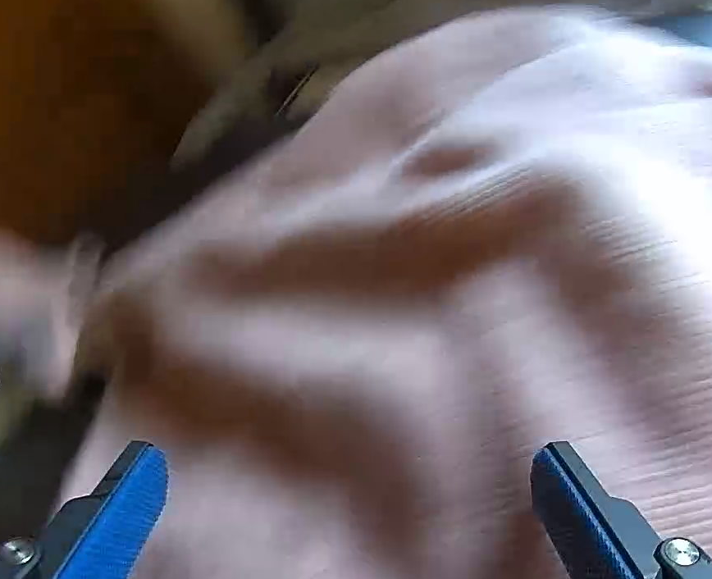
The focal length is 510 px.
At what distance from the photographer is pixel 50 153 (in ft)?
2.913

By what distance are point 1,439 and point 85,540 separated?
375 mm

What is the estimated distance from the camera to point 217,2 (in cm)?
111.4

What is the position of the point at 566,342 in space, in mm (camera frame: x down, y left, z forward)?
(16, -64, 144)

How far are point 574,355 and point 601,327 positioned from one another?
12mm

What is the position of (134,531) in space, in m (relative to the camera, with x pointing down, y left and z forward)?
(0.052, 0.047, 0.092)

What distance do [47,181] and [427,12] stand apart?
0.794m

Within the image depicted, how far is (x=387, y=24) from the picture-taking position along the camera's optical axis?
27.06 inches

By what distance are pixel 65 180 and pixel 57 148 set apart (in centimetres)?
7.1

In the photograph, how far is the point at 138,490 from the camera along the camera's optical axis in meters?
0.096

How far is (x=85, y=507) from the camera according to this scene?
8.0 cm

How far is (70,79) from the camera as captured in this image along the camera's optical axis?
0.923 meters

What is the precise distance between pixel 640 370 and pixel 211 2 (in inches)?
52.44

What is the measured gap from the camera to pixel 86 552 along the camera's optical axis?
0.232 feet

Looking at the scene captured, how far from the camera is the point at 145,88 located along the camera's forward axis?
3.573ft

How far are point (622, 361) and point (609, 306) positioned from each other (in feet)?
0.062

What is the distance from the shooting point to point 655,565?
6.4 centimetres

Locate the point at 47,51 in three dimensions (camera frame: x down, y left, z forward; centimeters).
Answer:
(-52.7, 67.3, 87.2)
